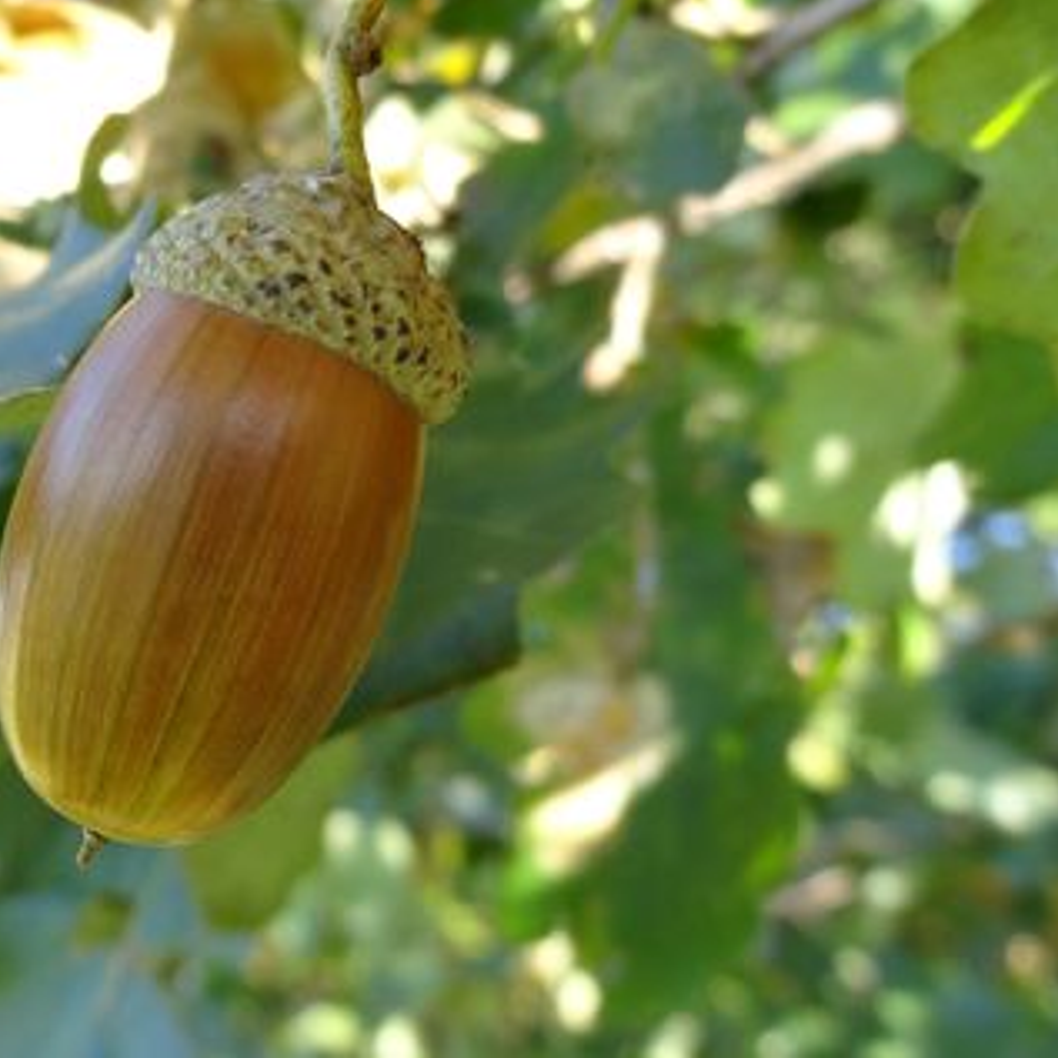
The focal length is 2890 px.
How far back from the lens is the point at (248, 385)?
12.7 centimetres
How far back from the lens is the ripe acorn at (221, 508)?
12.4 centimetres
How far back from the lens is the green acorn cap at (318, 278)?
12.9 centimetres
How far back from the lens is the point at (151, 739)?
12.4 centimetres
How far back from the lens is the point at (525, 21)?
19.2 centimetres
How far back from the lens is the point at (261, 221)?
13.3 centimetres
